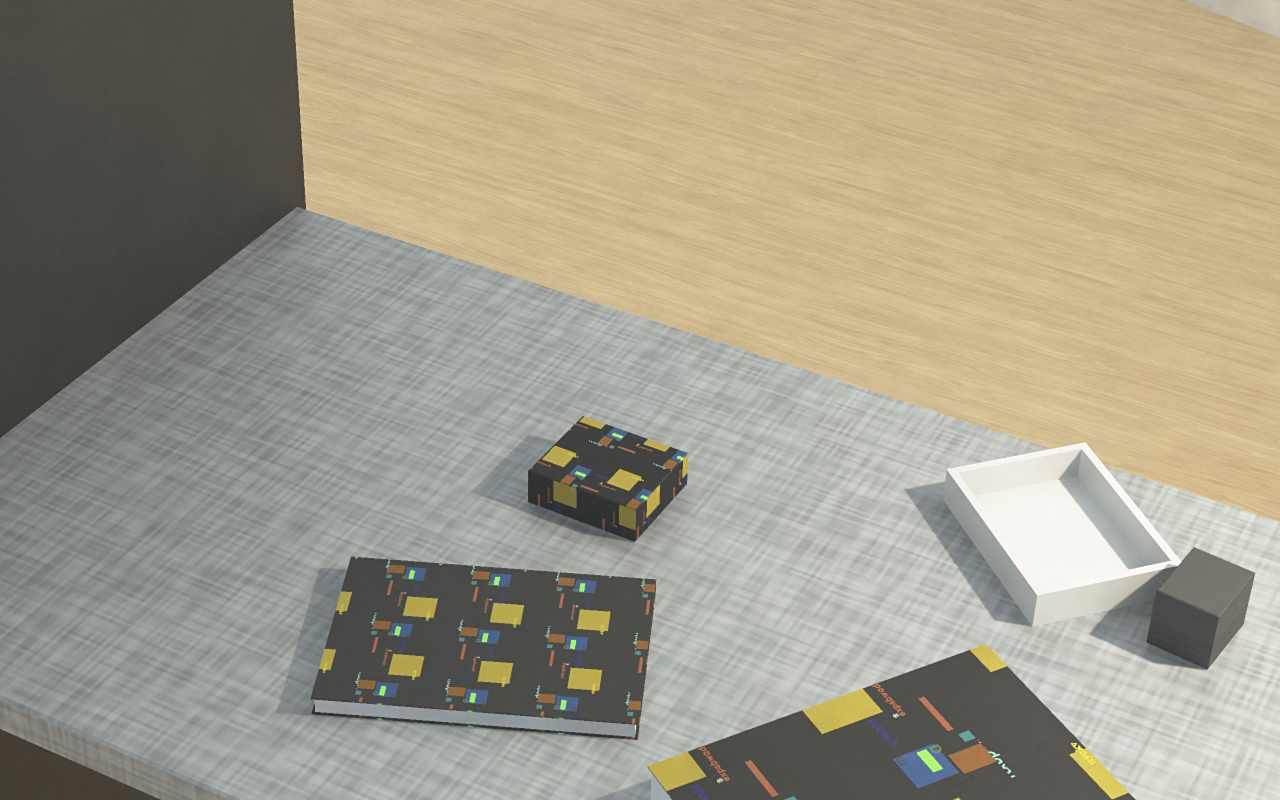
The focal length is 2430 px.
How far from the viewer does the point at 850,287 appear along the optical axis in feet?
11.448

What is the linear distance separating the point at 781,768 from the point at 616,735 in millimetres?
116

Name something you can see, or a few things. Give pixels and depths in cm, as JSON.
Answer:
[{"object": "book", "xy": [488, 648], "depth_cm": 151.7}, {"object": "tray", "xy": [1059, 533], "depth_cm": 164.2}]

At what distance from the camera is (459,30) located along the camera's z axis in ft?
13.466

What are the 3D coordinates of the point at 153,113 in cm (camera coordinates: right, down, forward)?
(-35.1, -20.6, 175.0)

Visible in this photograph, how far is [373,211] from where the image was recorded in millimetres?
3623

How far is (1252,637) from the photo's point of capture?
1565 millimetres

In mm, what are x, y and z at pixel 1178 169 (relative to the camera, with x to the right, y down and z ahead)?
(840, -360, 3789)

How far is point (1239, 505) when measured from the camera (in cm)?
309.9

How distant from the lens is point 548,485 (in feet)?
5.380

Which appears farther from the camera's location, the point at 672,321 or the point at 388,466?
the point at 672,321

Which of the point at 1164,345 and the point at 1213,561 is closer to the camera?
the point at 1213,561

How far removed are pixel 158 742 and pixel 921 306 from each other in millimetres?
2137

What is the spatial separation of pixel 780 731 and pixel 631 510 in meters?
0.233

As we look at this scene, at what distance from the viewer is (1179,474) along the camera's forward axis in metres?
3.149

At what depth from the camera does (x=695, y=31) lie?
13.532 feet

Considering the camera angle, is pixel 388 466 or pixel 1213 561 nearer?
pixel 1213 561

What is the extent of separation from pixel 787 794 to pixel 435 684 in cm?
23.6
